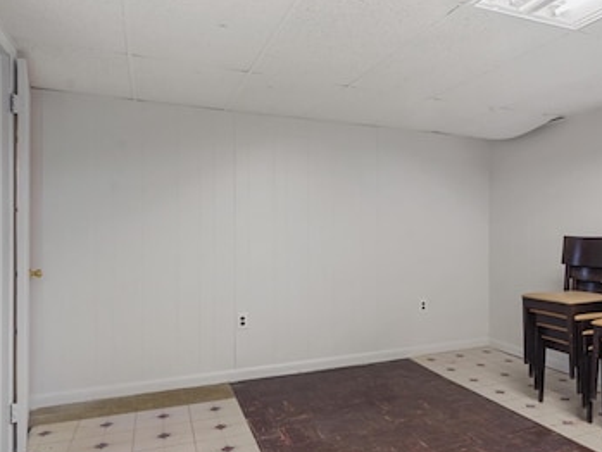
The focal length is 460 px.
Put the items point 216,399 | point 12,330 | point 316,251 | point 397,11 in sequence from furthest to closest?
point 316,251, point 216,399, point 12,330, point 397,11

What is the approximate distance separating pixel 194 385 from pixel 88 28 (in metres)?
2.86

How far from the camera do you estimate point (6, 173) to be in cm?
306

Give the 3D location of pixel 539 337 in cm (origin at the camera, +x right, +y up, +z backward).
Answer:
(189, -88, -334)

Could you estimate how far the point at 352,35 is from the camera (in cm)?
260

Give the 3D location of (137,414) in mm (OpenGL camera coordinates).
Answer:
(-1171, -1413, -3632)

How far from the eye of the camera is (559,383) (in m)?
3.70

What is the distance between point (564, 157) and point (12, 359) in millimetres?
4631

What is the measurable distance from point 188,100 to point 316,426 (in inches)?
111

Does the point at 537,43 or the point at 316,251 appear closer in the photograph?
the point at 537,43

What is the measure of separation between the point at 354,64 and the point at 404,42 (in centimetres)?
46

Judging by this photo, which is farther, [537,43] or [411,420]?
[411,420]

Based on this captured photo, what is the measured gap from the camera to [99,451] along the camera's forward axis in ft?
10.1

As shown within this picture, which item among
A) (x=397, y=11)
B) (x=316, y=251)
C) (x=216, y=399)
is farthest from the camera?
(x=316, y=251)

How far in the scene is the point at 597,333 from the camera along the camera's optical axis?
2773 millimetres

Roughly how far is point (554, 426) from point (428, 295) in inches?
85.3

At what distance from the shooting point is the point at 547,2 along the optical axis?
2.12 metres

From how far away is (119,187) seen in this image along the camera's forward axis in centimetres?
413

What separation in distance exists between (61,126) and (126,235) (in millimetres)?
974

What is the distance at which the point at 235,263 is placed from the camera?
14.3 ft

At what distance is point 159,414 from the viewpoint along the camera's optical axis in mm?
3599

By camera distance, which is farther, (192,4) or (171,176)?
(171,176)

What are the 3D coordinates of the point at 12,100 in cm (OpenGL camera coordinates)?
(-171, 76, -316)
